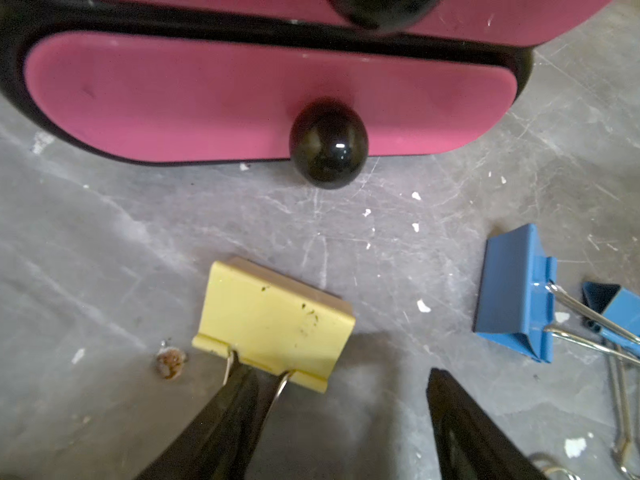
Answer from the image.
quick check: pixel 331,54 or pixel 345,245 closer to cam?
pixel 331,54

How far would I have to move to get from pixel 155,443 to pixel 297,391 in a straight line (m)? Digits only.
0.048

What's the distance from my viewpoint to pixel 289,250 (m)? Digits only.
0.123

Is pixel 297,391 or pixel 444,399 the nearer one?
pixel 444,399

